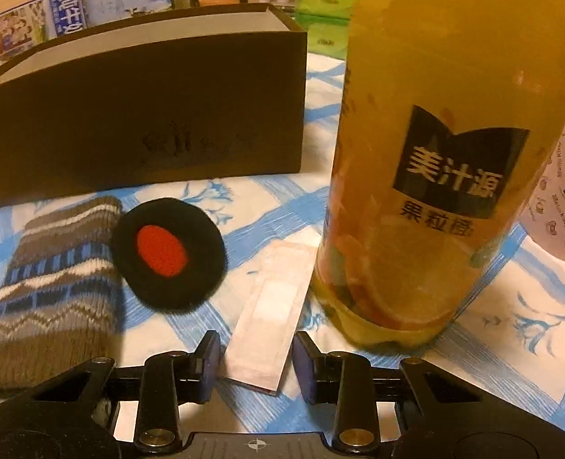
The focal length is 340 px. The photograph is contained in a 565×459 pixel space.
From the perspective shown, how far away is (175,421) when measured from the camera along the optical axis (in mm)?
64

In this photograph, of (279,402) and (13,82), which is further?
(13,82)

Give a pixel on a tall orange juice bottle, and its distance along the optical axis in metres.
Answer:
(448,170), 0.091 metres

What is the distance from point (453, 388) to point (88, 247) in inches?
7.77

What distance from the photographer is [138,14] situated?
2.325 ft

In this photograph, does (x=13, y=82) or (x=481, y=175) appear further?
(x=13, y=82)

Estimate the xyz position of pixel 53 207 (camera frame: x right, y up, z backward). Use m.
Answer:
(-0.196, 0.023, -0.245)

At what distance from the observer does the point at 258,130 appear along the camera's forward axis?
0.808 ft

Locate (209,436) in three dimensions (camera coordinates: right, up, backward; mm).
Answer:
(-15, -42, -59)

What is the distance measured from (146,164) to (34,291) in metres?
0.132

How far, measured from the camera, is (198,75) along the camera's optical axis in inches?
8.24

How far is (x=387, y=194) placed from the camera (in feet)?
0.358

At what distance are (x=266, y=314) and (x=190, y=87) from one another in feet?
0.521

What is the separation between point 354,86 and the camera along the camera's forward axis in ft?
0.344

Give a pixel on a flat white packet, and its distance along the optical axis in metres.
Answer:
(270, 307), 0.164 metres

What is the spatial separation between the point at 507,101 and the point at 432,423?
0.272 ft

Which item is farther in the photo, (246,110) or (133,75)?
(246,110)

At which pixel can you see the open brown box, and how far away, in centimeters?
(120,124), 22.3 centimeters

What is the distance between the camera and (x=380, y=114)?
97 mm

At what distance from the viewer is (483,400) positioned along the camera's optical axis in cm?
6.7
